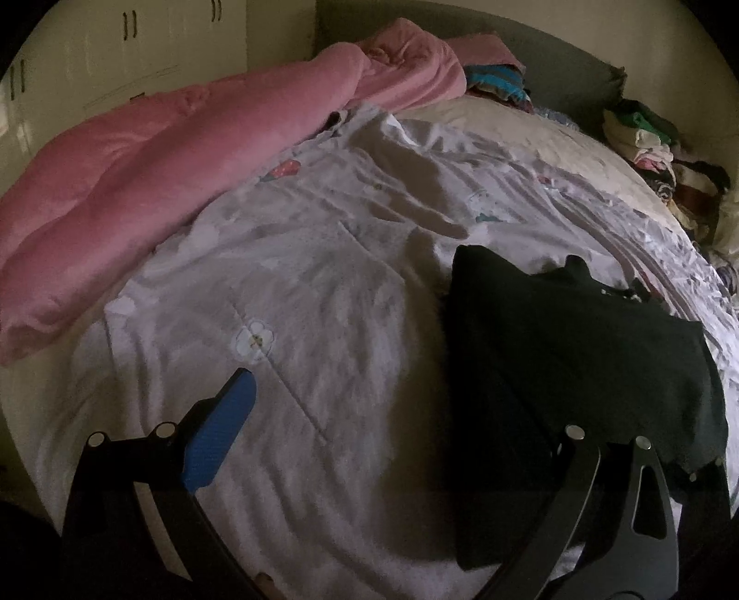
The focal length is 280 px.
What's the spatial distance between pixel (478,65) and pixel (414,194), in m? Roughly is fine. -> Approximately 1.37 m
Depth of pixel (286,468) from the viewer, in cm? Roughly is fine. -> Approximately 14 cm
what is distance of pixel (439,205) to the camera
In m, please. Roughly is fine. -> Approximately 0.31 m
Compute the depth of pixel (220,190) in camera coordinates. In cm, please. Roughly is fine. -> Approximately 30 cm
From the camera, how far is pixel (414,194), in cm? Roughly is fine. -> Approximately 34 cm
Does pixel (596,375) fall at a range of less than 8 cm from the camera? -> No
